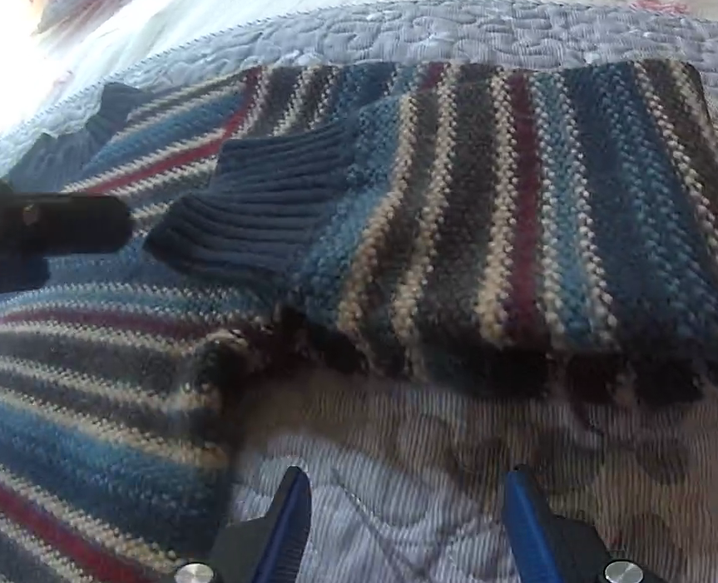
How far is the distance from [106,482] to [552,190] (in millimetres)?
200

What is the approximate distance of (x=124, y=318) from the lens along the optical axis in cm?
22.5

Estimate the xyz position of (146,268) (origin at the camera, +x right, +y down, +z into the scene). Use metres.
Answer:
(-0.106, -0.013, 0.239)

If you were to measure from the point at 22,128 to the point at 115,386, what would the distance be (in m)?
0.480

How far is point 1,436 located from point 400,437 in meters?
0.212

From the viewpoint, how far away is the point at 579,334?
0.129 meters

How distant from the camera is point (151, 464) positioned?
17.2 centimetres

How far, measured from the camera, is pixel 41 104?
0.504 metres

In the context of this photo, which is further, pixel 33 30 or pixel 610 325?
pixel 33 30

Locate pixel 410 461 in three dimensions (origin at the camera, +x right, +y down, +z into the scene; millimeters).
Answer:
(16, 53, 154)

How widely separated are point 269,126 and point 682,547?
10.39 inches

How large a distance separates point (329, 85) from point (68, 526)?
251 mm

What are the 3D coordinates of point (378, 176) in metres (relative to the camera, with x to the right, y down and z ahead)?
(0.007, -0.045, 0.199)

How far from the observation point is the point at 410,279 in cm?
16.3

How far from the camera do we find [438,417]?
161 mm

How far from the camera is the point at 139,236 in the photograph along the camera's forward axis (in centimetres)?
25.4

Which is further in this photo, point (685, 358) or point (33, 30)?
point (33, 30)

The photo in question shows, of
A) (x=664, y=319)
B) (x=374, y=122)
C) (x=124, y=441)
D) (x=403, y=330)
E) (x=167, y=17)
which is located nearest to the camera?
(x=664, y=319)

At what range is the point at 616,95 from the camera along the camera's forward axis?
0.598 feet

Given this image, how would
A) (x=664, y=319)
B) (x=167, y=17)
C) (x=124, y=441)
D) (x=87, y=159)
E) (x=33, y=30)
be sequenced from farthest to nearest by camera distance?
(x=33, y=30), (x=167, y=17), (x=87, y=159), (x=124, y=441), (x=664, y=319)

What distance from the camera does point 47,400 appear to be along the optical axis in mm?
216

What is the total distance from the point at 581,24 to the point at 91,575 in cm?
38.8

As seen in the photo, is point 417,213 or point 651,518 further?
point 417,213
